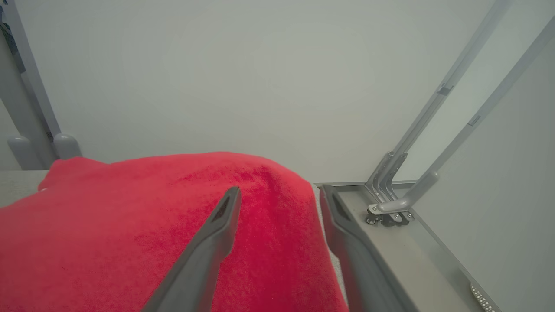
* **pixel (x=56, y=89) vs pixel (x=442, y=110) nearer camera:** pixel (x=56, y=89)
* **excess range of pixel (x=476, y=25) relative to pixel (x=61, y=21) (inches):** 6.6
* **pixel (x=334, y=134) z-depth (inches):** 23.4
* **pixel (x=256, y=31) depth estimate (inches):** 15.6
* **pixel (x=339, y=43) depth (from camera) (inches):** 17.5
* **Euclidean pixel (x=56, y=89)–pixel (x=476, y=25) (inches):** 35.9
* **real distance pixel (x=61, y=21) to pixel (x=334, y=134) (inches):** 23.1
